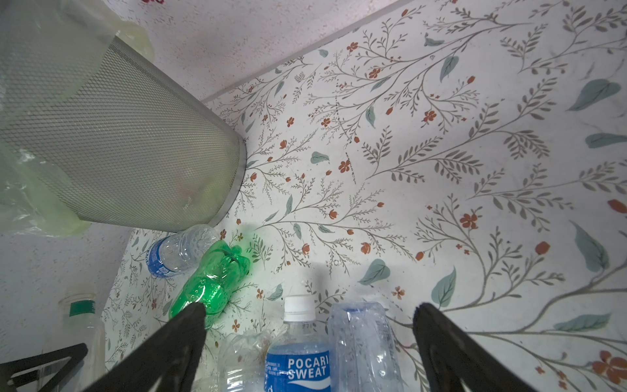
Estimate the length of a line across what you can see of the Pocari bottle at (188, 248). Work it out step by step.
Real span ≈ 12.3 cm
Edge pixels: (147, 266), (218, 236)
Span in the image = √((218 − 147)² + (266 − 236)²) = 77 px
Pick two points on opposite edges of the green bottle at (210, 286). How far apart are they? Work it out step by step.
Real span ≈ 5.7 cm
Edge pixels: (193, 274), (229, 299)
Span in the image = √((229 − 193)² + (299 − 274)²) = 44 px
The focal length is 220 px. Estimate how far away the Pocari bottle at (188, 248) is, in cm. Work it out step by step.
Distance from the camera = focal length × real span / span in the image = 220 × 12.3 / 77 = 35.1 cm
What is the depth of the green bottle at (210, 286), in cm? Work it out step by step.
Distance from the camera = focal length × real span / span in the image = 220 × 5.7 / 44 = 28.5 cm
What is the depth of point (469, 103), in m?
0.228
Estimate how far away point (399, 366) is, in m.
0.192
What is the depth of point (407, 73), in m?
0.280
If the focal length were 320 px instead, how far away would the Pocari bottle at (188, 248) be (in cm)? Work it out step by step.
Distance from the camera = focal length × real span / span in the image = 320 × 12.3 / 77 = 51.1 cm
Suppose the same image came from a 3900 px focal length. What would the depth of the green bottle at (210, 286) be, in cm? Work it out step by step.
Distance from the camera = focal length × real span / span in the image = 3900 × 5.7 / 44 = 505.2 cm
